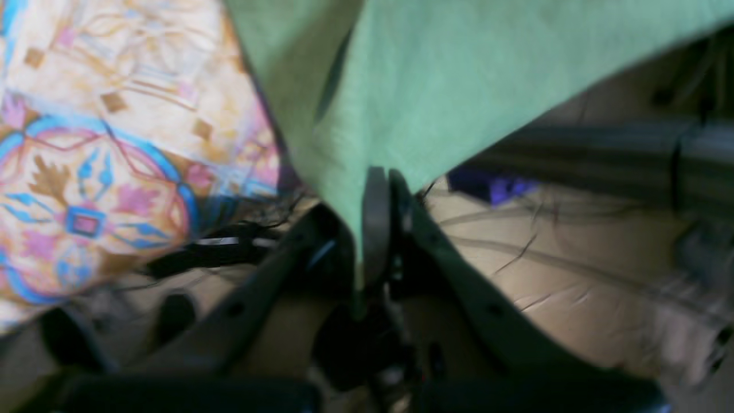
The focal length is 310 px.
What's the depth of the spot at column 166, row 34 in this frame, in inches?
It's roughly 4.9 inches from the lens.
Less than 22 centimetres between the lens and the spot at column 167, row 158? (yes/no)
yes
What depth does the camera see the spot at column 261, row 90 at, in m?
The spot at column 261, row 90 sits about 0.142 metres away.
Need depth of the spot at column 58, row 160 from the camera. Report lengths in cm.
Close to 12.4 centimetres.
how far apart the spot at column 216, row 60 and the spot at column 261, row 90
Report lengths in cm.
Straight line: 2.1 centimetres.
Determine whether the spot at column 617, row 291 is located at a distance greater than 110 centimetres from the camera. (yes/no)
yes
